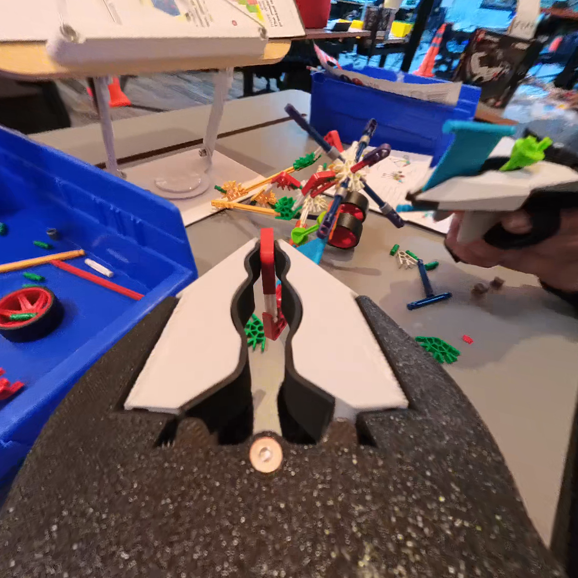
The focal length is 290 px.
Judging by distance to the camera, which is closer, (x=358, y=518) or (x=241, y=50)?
(x=358, y=518)

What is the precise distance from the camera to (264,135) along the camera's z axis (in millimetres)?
549

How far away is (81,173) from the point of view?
21.4 cm

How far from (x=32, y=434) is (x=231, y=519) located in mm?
171

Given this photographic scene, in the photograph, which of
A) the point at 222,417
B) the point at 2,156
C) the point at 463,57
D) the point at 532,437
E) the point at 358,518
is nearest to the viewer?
the point at 358,518

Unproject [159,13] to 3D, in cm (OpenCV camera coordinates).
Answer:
(-12.2, -25.7, 24.2)

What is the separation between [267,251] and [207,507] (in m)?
0.095

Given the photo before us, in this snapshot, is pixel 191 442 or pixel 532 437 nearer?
pixel 191 442

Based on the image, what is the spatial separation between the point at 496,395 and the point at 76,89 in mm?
4252

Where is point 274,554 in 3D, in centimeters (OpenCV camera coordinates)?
(-0.2, 3.7, 4.3)

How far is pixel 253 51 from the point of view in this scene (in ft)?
0.978

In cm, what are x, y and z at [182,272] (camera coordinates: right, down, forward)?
(-8.4, -1.3, 21.7)

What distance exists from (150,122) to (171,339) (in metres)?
0.618

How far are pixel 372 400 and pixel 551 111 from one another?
2.093 metres

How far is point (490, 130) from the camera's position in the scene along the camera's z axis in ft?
0.545

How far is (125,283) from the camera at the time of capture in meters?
0.262

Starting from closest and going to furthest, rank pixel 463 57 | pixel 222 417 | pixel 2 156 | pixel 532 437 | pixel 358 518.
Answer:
pixel 358 518, pixel 222 417, pixel 532 437, pixel 2 156, pixel 463 57

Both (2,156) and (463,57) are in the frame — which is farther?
(463,57)

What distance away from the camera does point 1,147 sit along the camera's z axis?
9.77 inches

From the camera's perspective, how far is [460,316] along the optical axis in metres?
0.300

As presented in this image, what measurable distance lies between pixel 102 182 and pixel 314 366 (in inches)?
8.99

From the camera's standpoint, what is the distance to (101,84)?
0.777ft

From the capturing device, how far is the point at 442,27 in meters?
4.370
